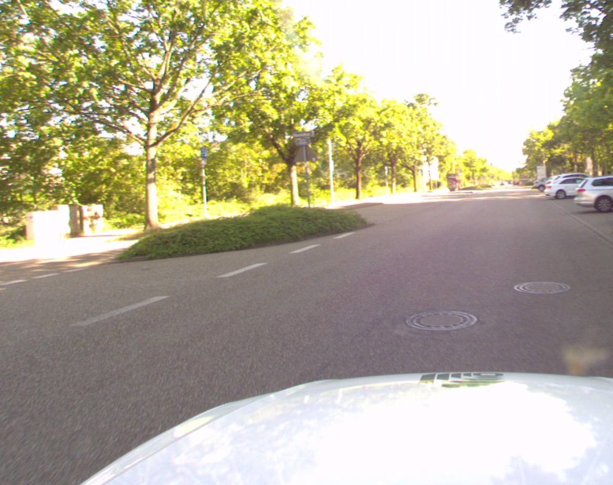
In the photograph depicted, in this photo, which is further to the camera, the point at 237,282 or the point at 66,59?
the point at 66,59

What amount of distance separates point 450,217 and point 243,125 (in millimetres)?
12849

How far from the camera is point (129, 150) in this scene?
2733 centimetres

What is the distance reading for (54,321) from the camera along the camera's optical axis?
7.68 metres

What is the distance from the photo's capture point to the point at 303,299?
289 inches

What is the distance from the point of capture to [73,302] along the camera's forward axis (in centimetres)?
900

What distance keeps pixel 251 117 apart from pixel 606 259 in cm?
2217

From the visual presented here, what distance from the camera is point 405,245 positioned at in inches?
485

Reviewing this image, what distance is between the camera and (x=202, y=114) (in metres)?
24.3

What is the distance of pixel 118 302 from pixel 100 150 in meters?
15.0

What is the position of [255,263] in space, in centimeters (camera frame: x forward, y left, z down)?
(1145, 91, 38)

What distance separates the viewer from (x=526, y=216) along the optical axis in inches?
729

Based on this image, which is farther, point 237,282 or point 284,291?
point 237,282

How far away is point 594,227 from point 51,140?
17.1 meters

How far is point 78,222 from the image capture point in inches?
808

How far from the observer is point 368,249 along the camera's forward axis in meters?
12.1

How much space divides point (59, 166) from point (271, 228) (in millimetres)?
11706

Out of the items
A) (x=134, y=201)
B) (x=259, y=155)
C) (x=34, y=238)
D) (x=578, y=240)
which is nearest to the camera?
(x=578, y=240)

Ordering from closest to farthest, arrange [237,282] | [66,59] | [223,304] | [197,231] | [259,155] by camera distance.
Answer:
1. [223,304]
2. [237,282]
3. [197,231]
4. [66,59]
5. [259,155]

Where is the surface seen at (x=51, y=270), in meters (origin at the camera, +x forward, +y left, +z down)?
(14.04, 5.49, 0.50)

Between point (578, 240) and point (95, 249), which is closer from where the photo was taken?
point (578, 240)

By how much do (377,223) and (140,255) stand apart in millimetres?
8477

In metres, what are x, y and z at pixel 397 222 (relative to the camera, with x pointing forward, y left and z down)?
(19.49, -3.50, -0.70)
